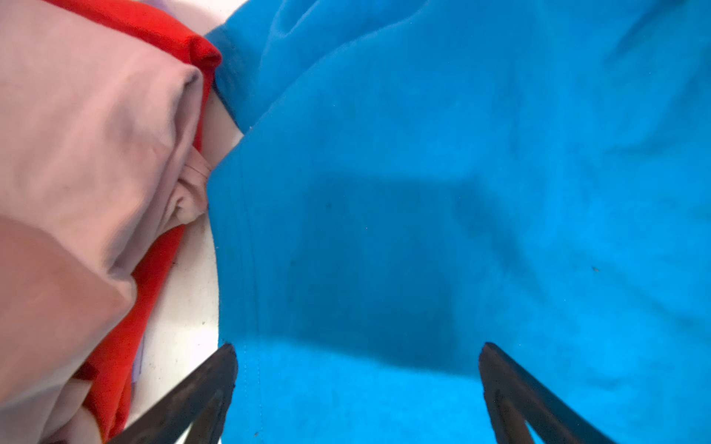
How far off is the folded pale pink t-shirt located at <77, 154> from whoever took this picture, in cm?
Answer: 9.2
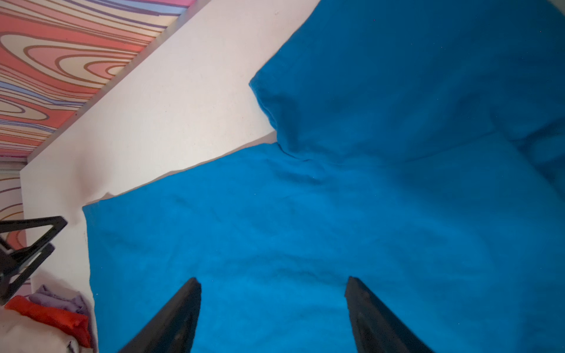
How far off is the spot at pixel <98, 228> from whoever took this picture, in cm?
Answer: 33.7
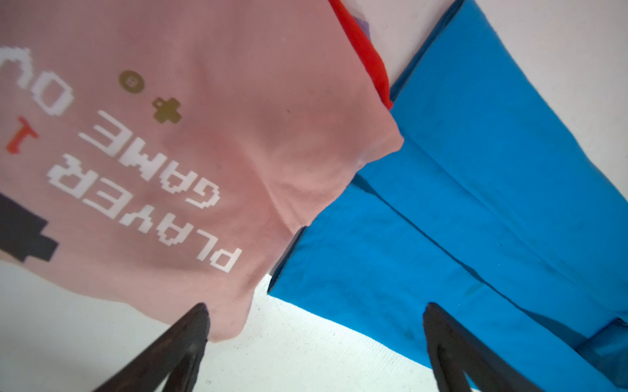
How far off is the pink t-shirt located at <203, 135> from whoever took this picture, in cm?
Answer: 10.0
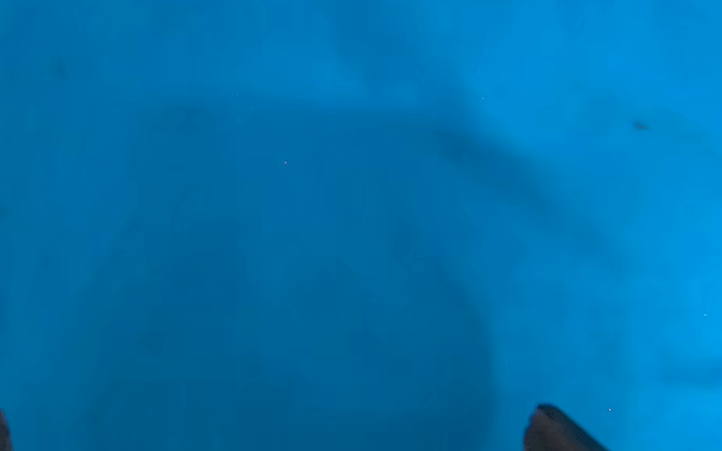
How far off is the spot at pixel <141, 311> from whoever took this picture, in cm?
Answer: 11.1
